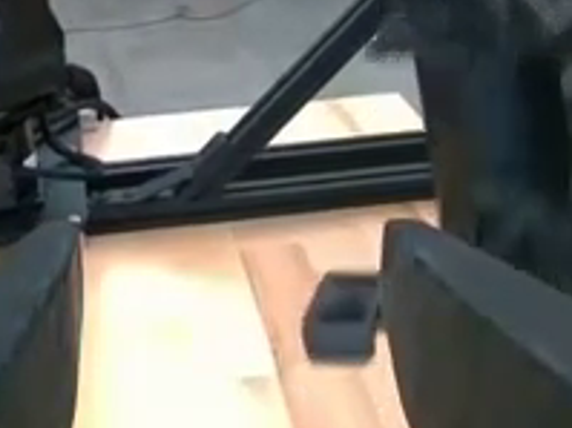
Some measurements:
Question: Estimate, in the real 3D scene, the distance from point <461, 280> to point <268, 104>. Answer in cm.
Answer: 58.4

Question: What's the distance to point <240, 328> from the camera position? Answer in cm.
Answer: 59.3

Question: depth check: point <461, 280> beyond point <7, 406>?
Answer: Yes

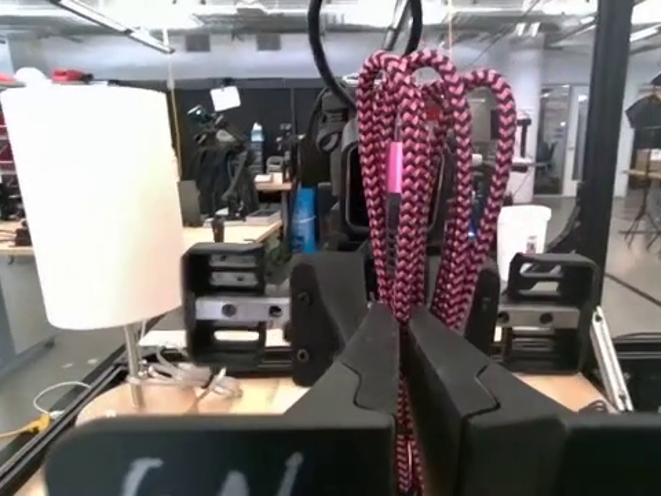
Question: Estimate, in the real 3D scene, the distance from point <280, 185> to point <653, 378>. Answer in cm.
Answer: 340.5

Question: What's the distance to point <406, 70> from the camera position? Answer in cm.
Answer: 10.0

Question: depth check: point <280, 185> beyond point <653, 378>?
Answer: Yes

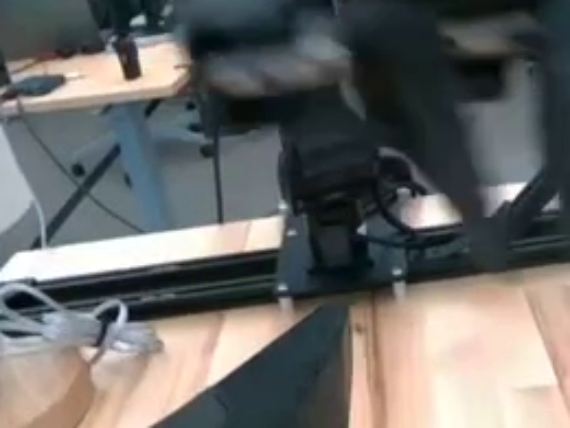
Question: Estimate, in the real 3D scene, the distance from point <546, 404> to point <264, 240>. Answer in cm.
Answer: 38.8

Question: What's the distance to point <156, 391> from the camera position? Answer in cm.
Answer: 60.9

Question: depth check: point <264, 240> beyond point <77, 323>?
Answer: Yes

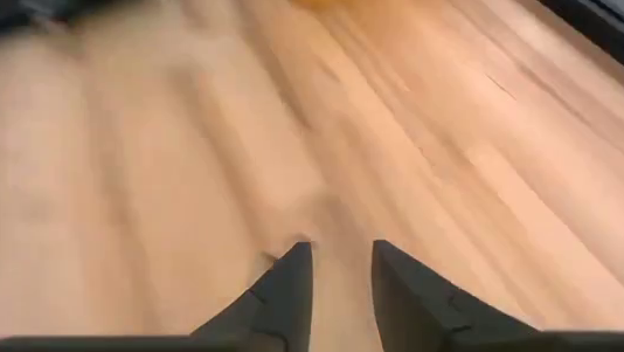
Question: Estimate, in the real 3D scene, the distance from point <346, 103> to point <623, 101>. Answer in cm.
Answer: 20.2

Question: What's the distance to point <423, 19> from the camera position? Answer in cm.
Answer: 34.4

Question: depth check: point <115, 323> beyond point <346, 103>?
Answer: No

